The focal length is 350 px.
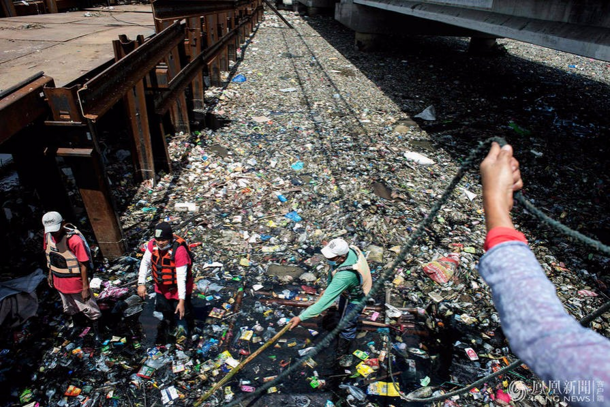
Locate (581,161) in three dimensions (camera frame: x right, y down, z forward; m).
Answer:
(5.86, -0.88, 7.45)

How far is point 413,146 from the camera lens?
8109 millimetres

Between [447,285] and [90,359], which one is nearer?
[90,359]

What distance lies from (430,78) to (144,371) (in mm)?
13197

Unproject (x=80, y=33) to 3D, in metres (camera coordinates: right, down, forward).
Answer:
(-5.01, -3.79, 7.84)

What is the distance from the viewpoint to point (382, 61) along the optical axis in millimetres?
15438

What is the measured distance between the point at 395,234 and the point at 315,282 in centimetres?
156

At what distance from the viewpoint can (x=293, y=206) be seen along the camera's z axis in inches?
233

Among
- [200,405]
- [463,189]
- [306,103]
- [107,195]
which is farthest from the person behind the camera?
[306,103]

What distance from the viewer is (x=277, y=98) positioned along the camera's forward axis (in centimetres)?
1050

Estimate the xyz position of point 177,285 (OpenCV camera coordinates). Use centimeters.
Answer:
(-131, 85, 362)

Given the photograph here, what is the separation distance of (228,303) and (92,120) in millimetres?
2605

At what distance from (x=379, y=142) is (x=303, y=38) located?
14.3 meters

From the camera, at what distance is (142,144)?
5918mm

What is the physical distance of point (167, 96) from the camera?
255 inches

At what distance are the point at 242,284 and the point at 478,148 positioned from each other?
3.50 metres

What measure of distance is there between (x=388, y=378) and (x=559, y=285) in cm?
281

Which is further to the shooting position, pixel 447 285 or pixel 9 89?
pixel 447 285

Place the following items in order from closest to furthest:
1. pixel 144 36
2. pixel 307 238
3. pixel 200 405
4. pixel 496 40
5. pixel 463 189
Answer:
pixel 200 405 < pixel 307 238 < pixel 463 189 < pixel 144 36 < pixel 496 40

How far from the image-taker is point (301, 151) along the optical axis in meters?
7.61

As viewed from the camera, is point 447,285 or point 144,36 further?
point 144,36

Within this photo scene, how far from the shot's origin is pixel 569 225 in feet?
18.9

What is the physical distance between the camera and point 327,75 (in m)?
13.0
